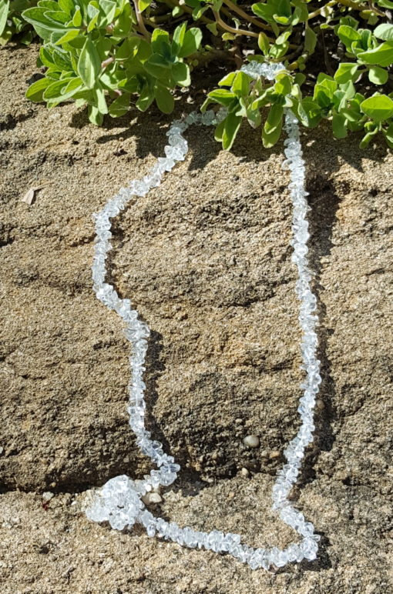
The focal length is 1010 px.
Q: is the necklace loop thinner than 20 cm across
A: Yes.
Q: Can u tell how long the green leaf at x=89, y=64 is
A: Approx. 3.0 cm.
Q: need width of the green leaf at x=89, y=64
A: Approx. 1.3 cm.
Q: What is the distance between the necklace loop at x=136, y=331 and the green leaf at x=89, y=64, measured point to point?
A: Approx. 16.3 cm.
